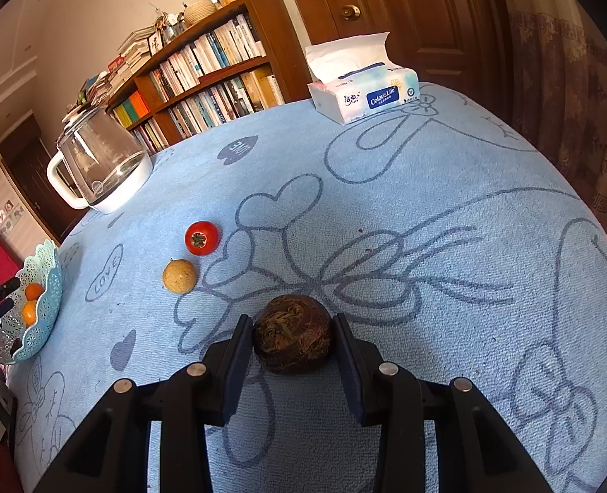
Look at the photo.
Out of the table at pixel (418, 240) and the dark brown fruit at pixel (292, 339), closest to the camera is the dark brown fruit.
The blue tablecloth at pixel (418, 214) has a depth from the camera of 0.157 metres.
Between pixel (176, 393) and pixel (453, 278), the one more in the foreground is pixel (176, 393).
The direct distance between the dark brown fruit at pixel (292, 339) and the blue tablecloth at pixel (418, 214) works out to 0.115 metres.
